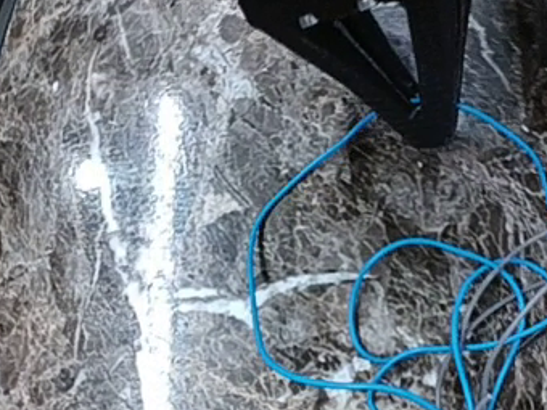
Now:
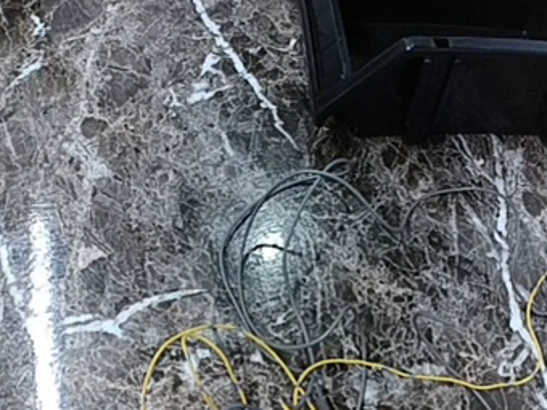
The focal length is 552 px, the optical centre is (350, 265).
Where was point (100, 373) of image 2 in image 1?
[220, 372]
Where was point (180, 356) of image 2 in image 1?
[331, 364]
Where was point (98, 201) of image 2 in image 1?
[237, 131]
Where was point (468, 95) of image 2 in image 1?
out of view
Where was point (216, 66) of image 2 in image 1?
out of view
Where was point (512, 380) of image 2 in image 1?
out of view
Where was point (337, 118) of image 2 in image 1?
out of view
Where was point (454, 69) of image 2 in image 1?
out of view
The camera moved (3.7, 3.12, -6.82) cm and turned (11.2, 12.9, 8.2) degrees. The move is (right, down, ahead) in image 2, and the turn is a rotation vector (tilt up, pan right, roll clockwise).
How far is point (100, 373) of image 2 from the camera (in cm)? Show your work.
Same point in image 1: (220, 372)
Lens distortion: too large to triangulate
Estimated depth ≈ 23.0 cm
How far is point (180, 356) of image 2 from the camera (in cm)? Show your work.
Same point in image 1: (331, 364)
Lens distortion: too large to triangulate
Estimated depth ≈ 23.9 cm
